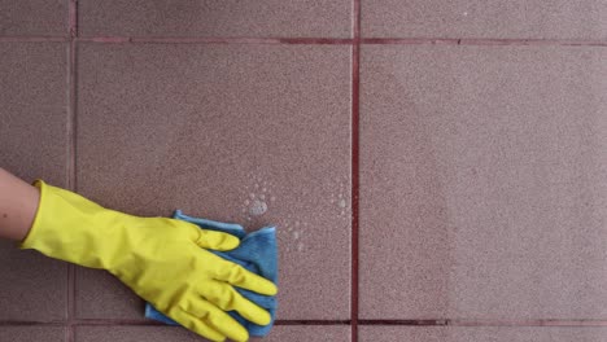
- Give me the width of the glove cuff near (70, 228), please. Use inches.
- Somewhere near 3.6 in.
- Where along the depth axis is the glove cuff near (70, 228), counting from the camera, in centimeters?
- About 91.2 cm from the camera.
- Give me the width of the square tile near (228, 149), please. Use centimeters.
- Looks like 34.3 cm.
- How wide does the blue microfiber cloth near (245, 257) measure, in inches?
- Maybe 5.7 in.
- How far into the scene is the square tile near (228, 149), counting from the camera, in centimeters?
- 98.2 cm or so.
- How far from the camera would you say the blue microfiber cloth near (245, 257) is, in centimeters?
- Somewhere near 96.7 cm.
